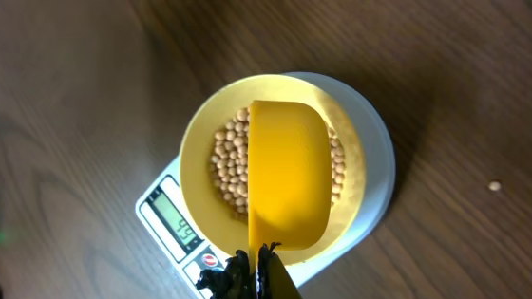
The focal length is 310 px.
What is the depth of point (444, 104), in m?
0.23
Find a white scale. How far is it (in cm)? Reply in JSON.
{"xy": [189, 251], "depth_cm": 28.3}
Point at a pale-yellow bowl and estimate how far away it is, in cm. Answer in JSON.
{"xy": [223, 229], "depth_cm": 21.6}
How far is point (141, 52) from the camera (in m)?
0.31
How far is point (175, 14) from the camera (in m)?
0.30
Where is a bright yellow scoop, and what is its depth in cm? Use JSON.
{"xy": [289, 146], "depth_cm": 11.4}
